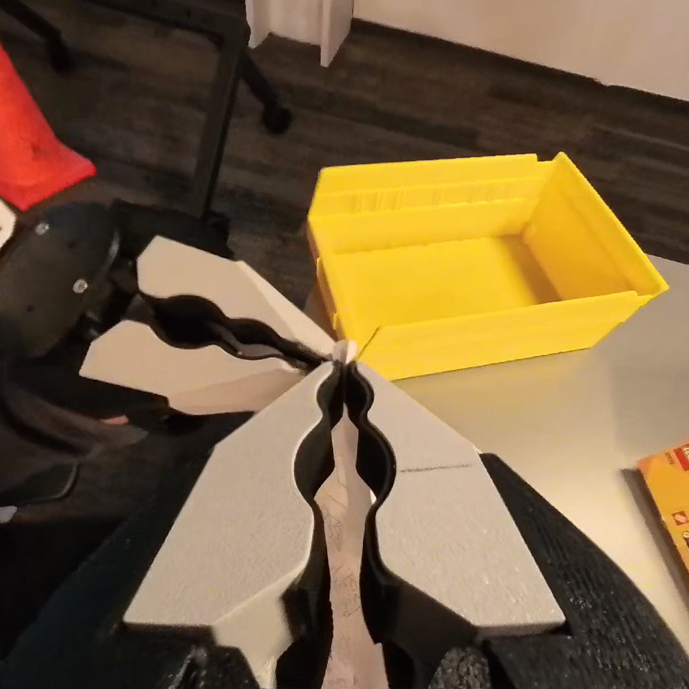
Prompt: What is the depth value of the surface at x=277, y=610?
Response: 0.06 meters.

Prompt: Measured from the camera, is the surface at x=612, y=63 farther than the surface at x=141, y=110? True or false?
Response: True.

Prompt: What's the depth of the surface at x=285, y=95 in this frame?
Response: 2.18 meters.

